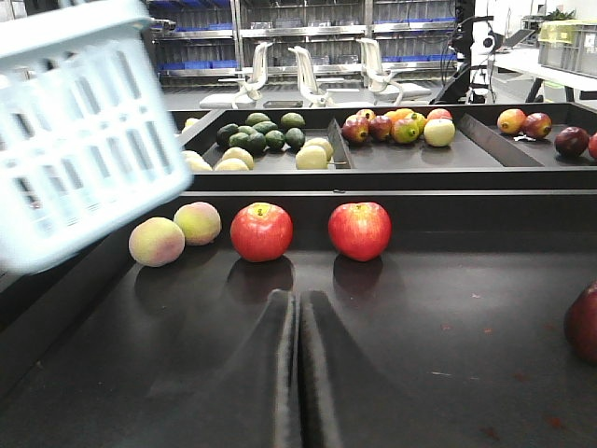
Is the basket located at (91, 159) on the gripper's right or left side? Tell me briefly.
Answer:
Left, judging by the image.
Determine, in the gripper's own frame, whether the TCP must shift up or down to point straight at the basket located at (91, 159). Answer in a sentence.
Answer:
It's down in the gripper's frame.
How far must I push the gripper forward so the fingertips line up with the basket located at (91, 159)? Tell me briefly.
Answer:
Estimated 0.294 metres.
